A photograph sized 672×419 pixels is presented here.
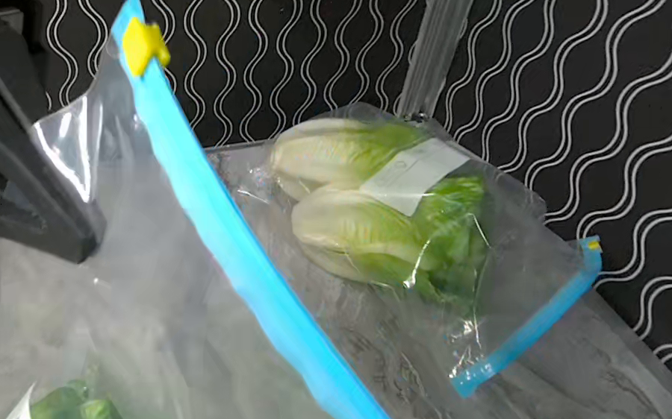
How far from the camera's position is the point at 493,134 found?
0.731 m

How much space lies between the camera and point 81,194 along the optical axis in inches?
5.86

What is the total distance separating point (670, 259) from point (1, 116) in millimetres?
578

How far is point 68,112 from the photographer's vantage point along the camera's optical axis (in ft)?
0.490

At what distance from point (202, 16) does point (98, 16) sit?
129mm

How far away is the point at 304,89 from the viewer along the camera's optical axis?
0.749 m

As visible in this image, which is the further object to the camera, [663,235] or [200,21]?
[200,21]

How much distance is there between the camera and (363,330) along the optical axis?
0.502 metres

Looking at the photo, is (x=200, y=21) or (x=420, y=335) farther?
(x=200, y=21)

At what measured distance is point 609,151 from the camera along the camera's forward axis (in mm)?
600

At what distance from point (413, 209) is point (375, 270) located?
0.202 ft

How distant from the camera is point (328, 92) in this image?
77.4cm

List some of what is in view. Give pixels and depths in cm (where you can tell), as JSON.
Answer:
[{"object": "blue zip strip", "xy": [266, 274]}, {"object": "yellow slider", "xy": [142, 42], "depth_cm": 12.4}]

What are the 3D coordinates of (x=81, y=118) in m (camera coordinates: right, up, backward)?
(-0.083, 0.029, -0.150)

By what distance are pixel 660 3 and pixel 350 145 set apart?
279mm

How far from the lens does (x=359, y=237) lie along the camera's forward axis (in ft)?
1.611

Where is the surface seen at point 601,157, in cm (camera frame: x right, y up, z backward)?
(25.2, 4.8, -60.8)

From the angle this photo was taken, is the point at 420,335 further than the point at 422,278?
Yes
